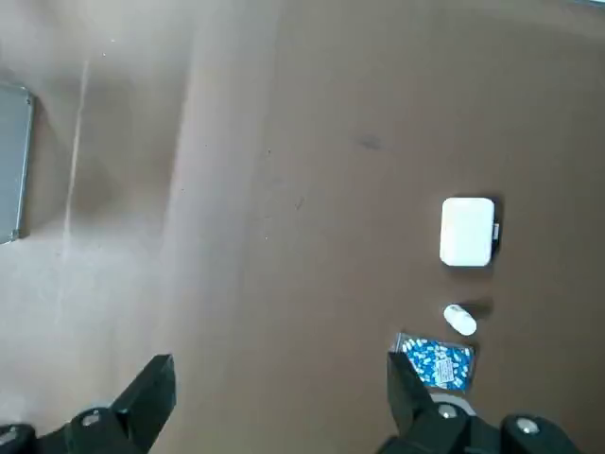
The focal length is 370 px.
- Compute the depth difference, the spot at pixel (353, 225) minus the spot at pixel (148, 396). (Unit: inches) Format: JSON
- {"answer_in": 19.2}
- Find the real distance, not the image one, between the spot at pixel (367, 158) and the spot at pixel (148, 396). (Unit: inches) Format: JSON
- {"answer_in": 20.6}
- The spot at pixel (361, 392) is how far from the spot at pixel (353, 225)? (Unit: inches) Format: JSON
- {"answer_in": 11.6}
- Tell me how far into the scene the spot at pixel (432, 234) sits, measured from the camera. (Unit: inches) Format: JSON
- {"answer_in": 23.8}
- Measure how far the spot at pixel (529, 45) and the spot at pixel (432, 234) are from each other. (Unit: inches) Format: JSON
- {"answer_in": 12.9}
- How far is the spot at pixel (273, 269) from where the picture was taken? (Unit: inches) Format: JSON
- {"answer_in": 24.2}
- How far is the spot at pixel (367, 158) from where the picture was taken? (Unit: inches) Format: JSON
- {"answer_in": 23.2}
